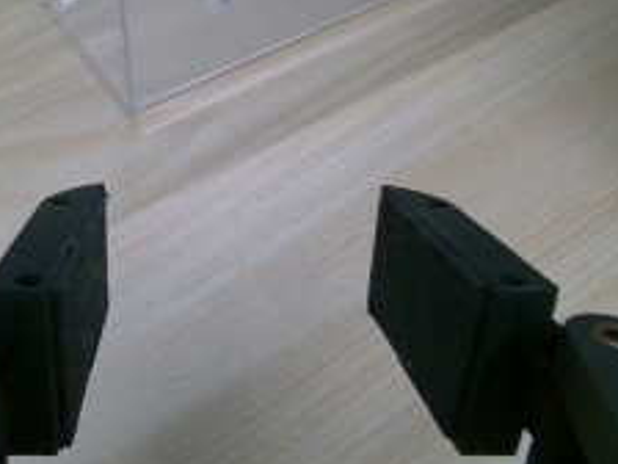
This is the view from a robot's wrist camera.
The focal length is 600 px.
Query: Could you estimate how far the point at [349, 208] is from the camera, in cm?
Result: 17.2
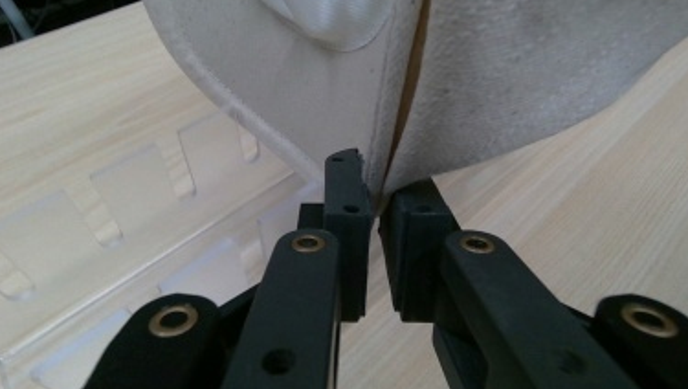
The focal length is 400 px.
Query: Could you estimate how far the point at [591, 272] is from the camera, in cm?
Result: 20.4
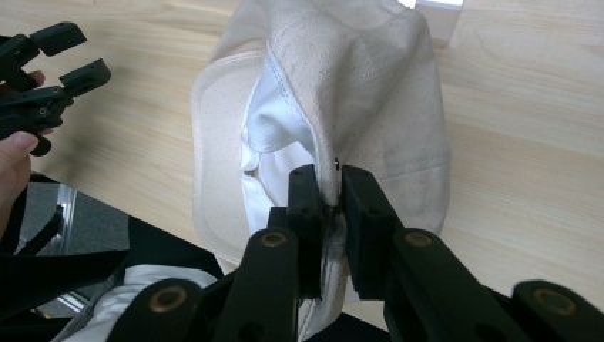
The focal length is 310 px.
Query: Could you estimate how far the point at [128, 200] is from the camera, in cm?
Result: 36.5
